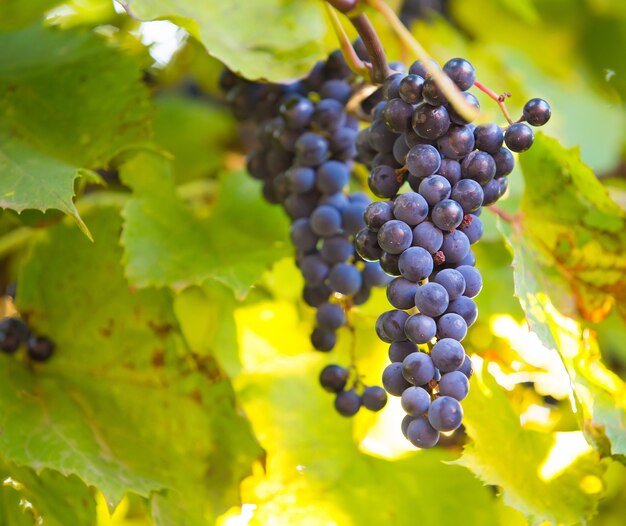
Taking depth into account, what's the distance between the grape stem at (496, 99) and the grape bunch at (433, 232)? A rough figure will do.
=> I get 6 centimetres.
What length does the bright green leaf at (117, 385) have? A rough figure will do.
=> It comes to about 15 centimetres.
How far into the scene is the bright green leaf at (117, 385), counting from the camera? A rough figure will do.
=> The camera is 57 centimetres from the bright green leaf at (117, 385).
